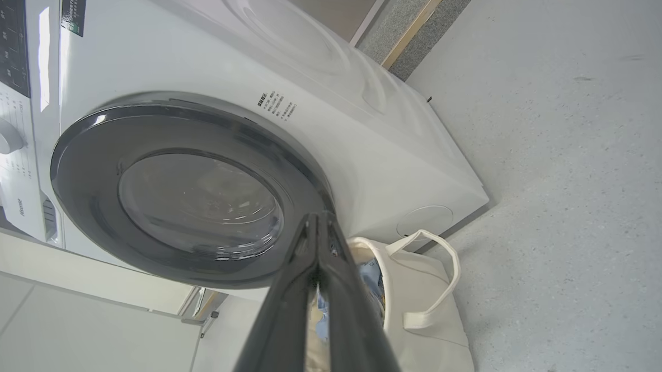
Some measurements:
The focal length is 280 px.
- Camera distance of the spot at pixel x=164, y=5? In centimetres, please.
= 28.6
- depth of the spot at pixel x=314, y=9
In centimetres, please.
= 103.0
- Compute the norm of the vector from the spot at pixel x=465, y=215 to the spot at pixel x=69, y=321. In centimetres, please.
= 234.6
